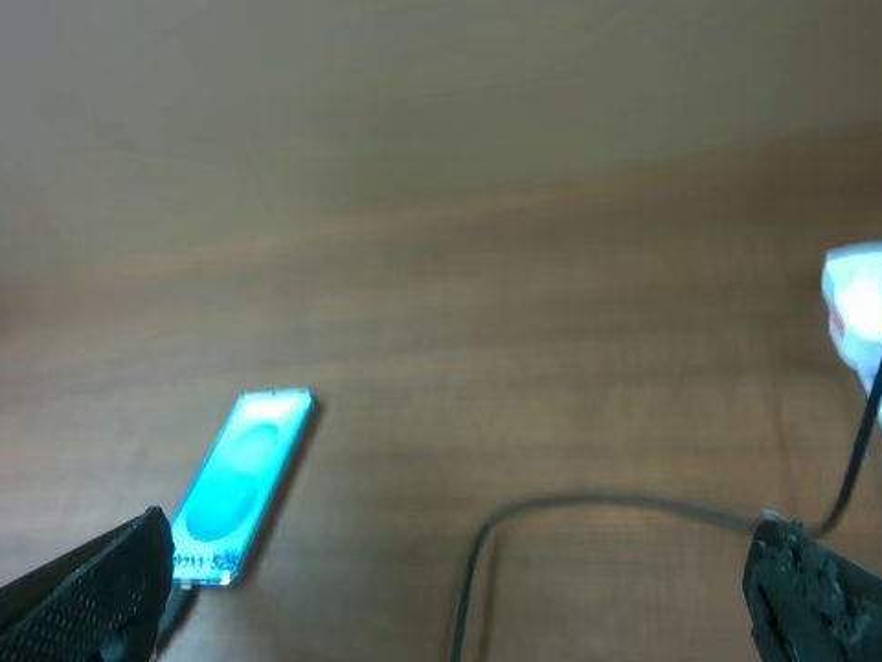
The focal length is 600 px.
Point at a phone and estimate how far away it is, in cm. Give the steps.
Pixel: (239, 484)
Edges: (188, 584), (288, 389)
Apparent span = √((288 - 188)² + (584 - 389)²) = 219 px
True span ≈ 14.8 cm
Distance from the camera = focal length × true span / apparent span = 600 × 14.8 / 219 = 40.5 cm
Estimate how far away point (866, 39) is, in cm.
48.2
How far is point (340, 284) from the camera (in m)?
0.57
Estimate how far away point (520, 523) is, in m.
0.33
